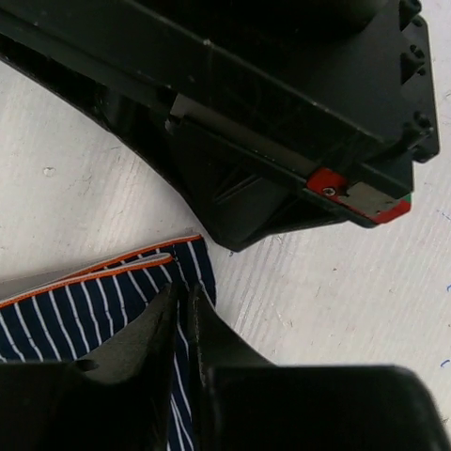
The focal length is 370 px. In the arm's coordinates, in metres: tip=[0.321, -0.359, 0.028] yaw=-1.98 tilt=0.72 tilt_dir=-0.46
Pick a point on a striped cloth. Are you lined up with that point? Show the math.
Striped cloth: at (58, 321)
Spot straight below the gripper: (185, 280)
Gap right in the picture ~ -0.052 m
Gap up in the picture ~ -0.014 m
Picture right, in the arm's axes = (cos(yaw), sin(yaw)) = (cos(-1.98), sin(-1.98)) = (-0.398, -0.917)
Picture up, in the arm's axes = (-sin(yaw), cos(yaw)) = (0.917, -0.398)
Move = gap right * picture right + gap up * picture up = -0.052 * (-0.398, -0.917) + (-0.014) * (0.917, -0.398) = (0.008, 0.053) m
Target = tip + move = (0.321, -0.359) + (0.008, 0.053) = (0.329, -0.306) m
Distance to move = sqrt(0.008**2 + 0.053**2) = 0.054 m
Lined up (within 0.02 m)? 0.054 >= 0.02, so no
